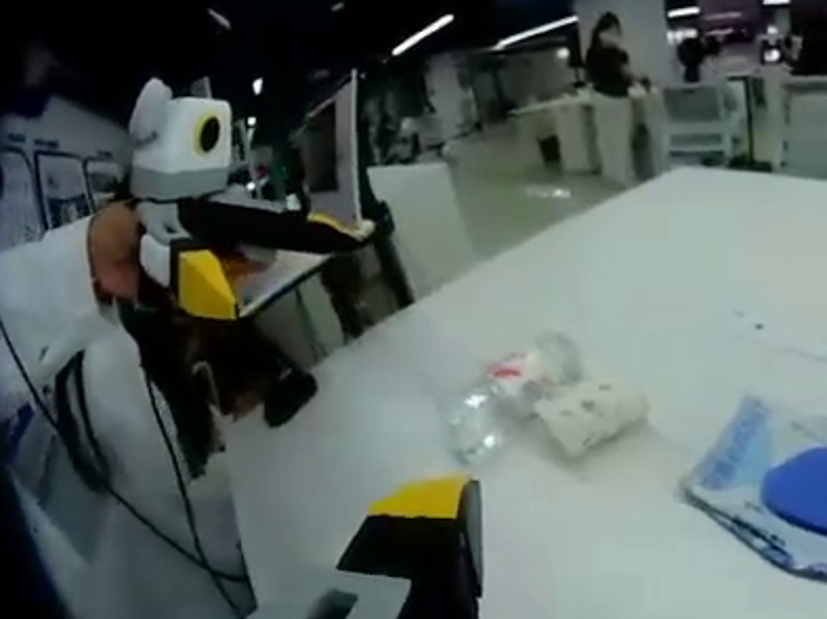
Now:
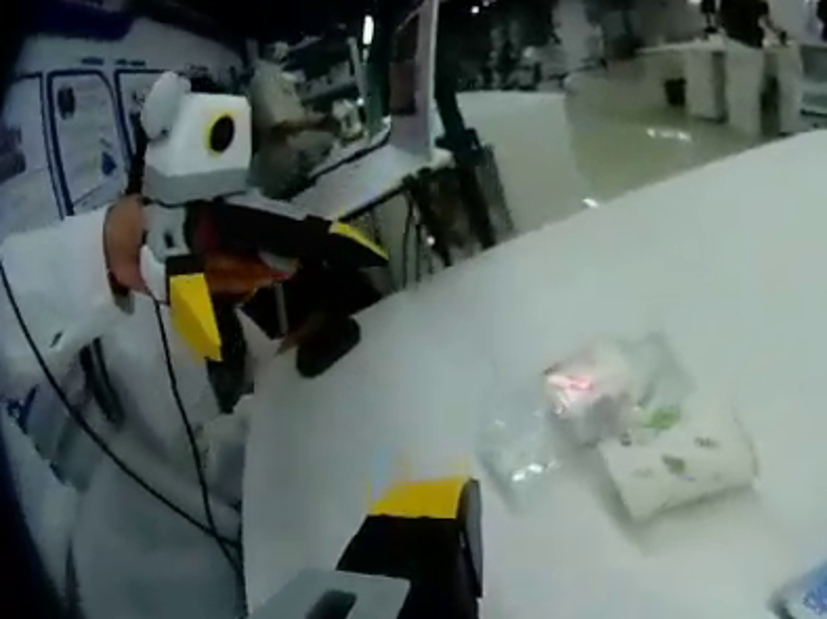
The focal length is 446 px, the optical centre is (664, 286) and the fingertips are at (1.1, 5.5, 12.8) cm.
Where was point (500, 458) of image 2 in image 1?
[462, 444]
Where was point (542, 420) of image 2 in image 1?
[489, 409]
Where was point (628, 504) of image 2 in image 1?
[563, 444]
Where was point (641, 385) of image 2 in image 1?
[557, 371]
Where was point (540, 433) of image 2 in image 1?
[490, 419]
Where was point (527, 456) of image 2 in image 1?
[482, 436]
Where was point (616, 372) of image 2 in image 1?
[537, 360]
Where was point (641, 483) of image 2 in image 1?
[568, 421]
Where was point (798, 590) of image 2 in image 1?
[695, 478]
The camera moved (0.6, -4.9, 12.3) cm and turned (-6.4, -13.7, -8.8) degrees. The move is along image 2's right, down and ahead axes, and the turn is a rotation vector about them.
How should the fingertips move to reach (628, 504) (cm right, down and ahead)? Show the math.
Same point in image 1: (563, 444)
Lens distortion: too large to triangulate
Depth ≈ 23.2 cm
Right of the camera ≈ -2.1 cm
Down from the camera ≈ 12.5 cm
From the fingertips = (right, down, depth) − fingertips = (-2.1, 12.5, 23.2) − (1.1, 5.5, 12.8) = (-3.2, 7.0, 10.4) cm
Is that point where the fingertips would close? no
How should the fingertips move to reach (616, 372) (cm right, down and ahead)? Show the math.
Same point in image 1: (537, 360)
Lens distortion: small
Without the rotation = (537, 360) rotated by (6.4, 13.7, 8.8) degrees = (642, 296)
Shift in y = 296 − 372 = -76 px
Pixels from centre = 296 − 286 = 10 px
Depth = (focal length × move down − pixels from centre × move ahead) ÷ shift = (446 × (-4.9) − 10 × 12.3) ÷ (-76) = (-2185.4 − 123) ÷ (-76) = -2308.4 ÷ (-76) = 30.4 cm
Right of the camera ≈ -3.4 cm
Down from the camera ≈ 6.0 cm
From the fingertips = (right, down, depth) − fingertips = (-3.4, 6.0, 30.4) − (1.1, 5.5, 12.8) = (-4.5, 0.5, 17.6) cm
Is that point where the fingertips would close? no
